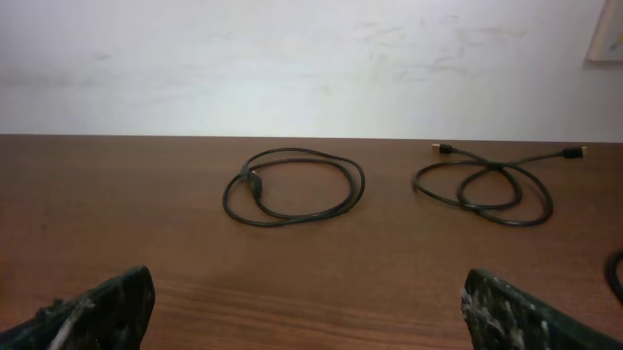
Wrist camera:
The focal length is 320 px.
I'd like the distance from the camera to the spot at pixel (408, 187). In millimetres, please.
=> 463 mm.
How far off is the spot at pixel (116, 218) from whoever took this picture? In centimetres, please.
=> 43.6 cm.
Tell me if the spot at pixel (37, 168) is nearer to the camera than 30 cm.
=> No.
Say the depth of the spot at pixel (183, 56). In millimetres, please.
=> 603 mm.
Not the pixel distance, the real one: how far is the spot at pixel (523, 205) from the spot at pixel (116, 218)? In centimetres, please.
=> 54.8 cm.
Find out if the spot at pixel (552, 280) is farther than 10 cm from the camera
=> Yes.
